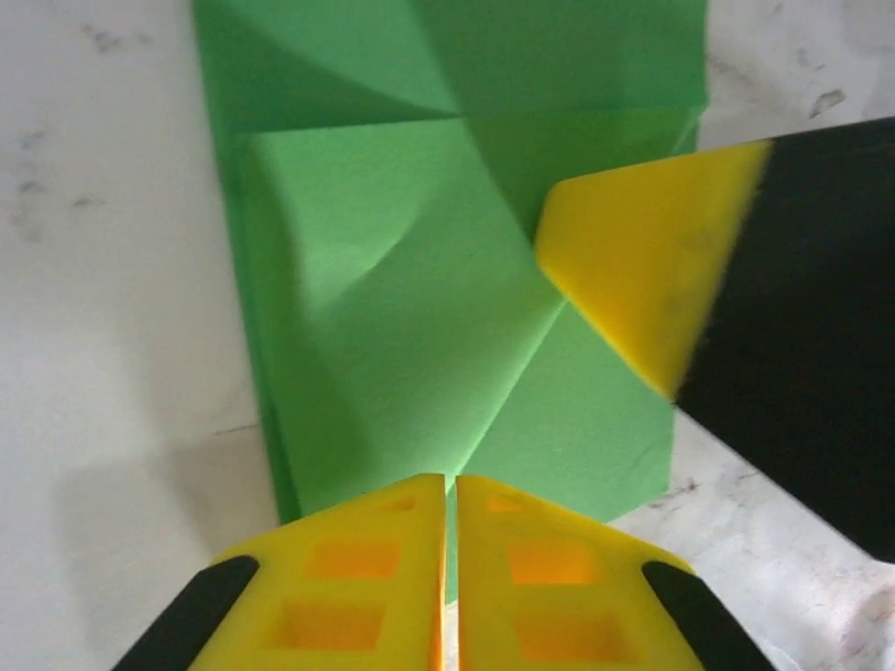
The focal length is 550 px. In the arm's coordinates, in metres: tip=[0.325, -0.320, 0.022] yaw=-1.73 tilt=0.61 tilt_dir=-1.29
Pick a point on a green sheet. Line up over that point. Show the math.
Green sheet: pixel (396, 136)
Spot straight below the gripper: (424, 479)
Gap right in the image ≈ -0.005 m
Gap up in the image ≈ 0.061 m
Image right, in the arm's axes = (cos(yaw), sin(yaw)) = (cos(-1.73), sin(-1.73)) = (-0.159, -0.987)
Image up, in the arm's axes = (-sin(yaw), cos(yaw)) = (0.987, -0.159)
Move = gap right × image right + gap up × image up = -0.005 × (-0.159, -0.987) + 0.061 × (0.987, -0.159) = (0.061, -0.005) m
Target = tip + move = (0.325, -0.320) + (0.061, -0.005) = (0.386, -0.325) m
Distance to move = √(0.061² + (-0.005)²) = 0.061 m
Lined up before moving (within 0.02 m)? 0.061 ≥ 0.02, so no
